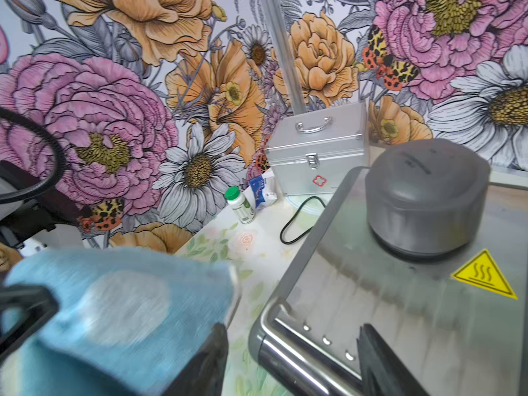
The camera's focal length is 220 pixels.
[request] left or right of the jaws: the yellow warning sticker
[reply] Right
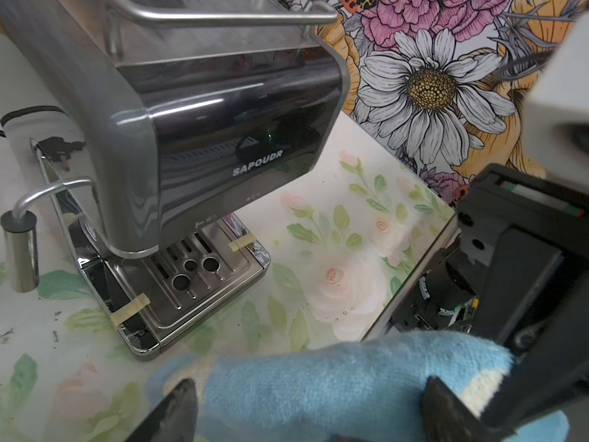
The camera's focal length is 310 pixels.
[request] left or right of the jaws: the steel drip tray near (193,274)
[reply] Left
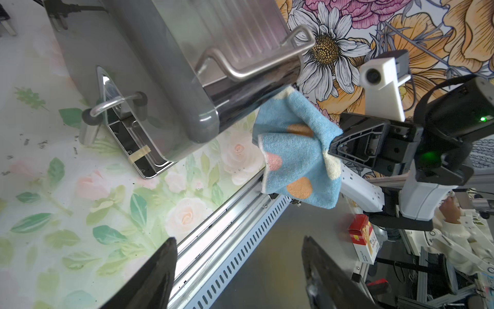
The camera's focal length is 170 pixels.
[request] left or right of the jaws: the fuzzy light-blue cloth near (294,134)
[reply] Right
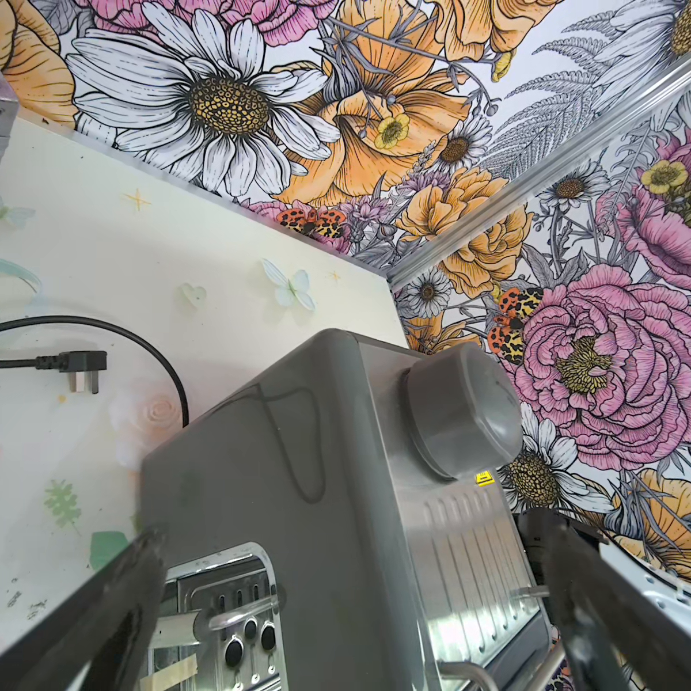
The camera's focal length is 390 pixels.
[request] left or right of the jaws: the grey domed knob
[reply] Right
